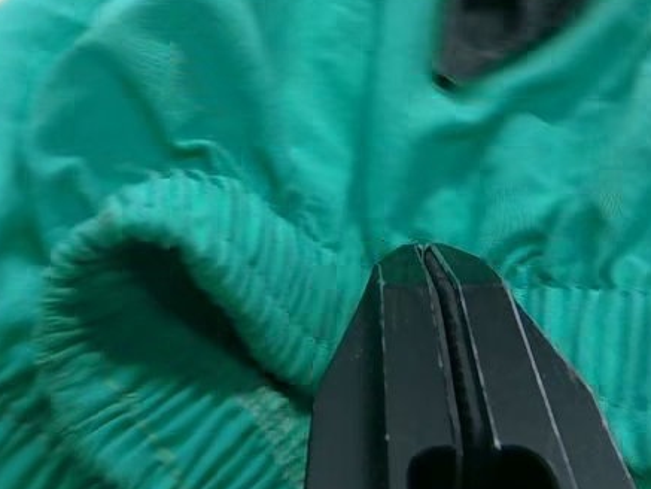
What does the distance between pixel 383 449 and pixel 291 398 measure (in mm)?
30

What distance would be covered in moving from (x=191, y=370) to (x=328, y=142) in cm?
5.0

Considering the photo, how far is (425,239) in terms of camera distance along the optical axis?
0.105 m

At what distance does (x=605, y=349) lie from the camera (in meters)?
0.086

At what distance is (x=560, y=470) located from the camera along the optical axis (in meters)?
0.055

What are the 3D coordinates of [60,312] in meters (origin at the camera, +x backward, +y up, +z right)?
(-0.076, -0.008, -0.033)

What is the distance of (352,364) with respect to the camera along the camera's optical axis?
66 mm

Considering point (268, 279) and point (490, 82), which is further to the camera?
point (490, 82)

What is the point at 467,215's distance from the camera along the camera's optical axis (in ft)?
0.350

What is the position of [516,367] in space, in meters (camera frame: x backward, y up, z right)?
(-0.064, -0.013, 0.021)

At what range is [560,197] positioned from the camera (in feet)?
0.336

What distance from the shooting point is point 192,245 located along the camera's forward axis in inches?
3.00

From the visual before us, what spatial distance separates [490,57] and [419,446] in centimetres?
8.9

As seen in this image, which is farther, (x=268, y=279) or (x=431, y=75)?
(x=431, y=75)

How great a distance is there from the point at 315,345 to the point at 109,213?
3.3cm

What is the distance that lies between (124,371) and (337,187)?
4.8 cm

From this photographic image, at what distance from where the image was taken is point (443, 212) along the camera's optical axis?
108 millimetres

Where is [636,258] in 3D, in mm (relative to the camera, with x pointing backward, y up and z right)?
(-93, -2, 51)

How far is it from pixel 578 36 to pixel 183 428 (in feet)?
0.358

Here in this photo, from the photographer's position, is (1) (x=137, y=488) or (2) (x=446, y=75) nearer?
(1) (x=137, y=488)

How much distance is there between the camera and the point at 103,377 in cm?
7.8
